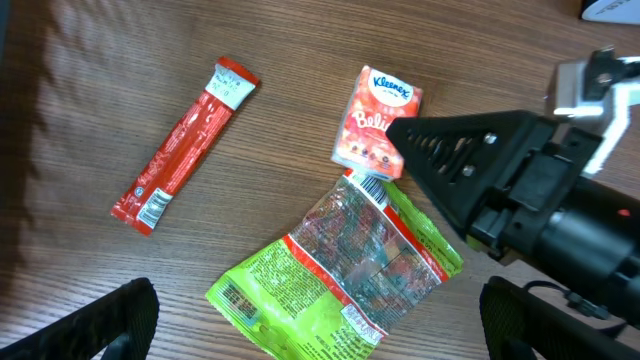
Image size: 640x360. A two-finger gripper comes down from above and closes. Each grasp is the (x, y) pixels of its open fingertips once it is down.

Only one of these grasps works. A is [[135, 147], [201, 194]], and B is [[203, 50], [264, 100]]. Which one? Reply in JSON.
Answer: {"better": "A", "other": "off_balance"}

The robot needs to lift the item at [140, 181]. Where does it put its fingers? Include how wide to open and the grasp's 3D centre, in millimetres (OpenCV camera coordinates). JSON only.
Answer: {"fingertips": [[159, 125], [215, 167]], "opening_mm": 52, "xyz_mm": [-105, -26, 254]}

